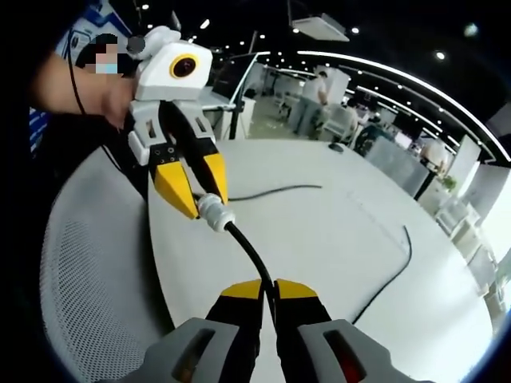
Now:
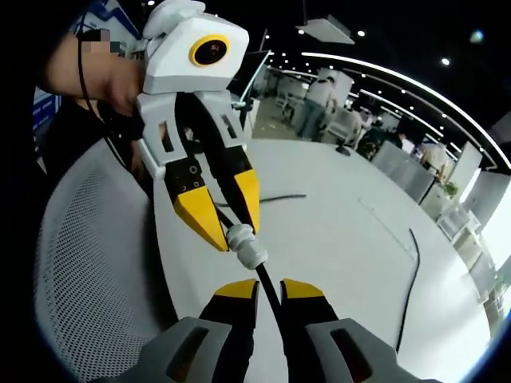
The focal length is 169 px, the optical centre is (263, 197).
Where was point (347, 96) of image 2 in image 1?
[344, 93]
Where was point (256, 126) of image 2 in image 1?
[252, 126]
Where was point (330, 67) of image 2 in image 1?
[327, 65]
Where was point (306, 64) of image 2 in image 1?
[303, 62]
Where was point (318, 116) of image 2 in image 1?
[313, 113]
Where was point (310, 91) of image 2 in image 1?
[304, 89]
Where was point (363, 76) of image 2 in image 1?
[360, 72]
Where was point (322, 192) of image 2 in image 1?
[310, 189]
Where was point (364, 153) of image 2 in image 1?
[362, 150]
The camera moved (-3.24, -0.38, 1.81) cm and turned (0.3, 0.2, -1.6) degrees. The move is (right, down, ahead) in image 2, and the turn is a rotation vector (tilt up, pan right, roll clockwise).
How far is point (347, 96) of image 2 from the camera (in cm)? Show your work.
Match in image 1: (344, 93)
Lens distortion: too large to triangulate
Depth ~ 425.6 cm
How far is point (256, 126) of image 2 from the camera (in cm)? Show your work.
Match in image 1: (252, 126)
Lens distortion: too large to triangulate
Depth ~ 334.0 cm
